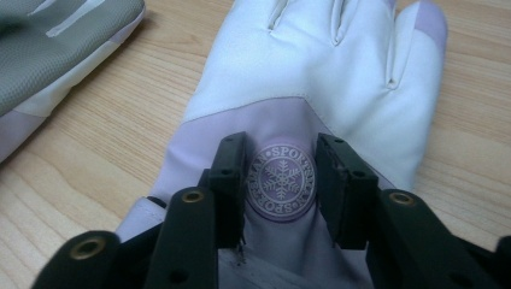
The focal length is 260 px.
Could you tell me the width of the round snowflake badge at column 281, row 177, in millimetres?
Roughly 22 millimetres.

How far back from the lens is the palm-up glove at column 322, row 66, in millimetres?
Roughly 112 millimetres.

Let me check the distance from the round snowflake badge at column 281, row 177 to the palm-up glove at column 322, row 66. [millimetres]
Roughly 55 millimetres.

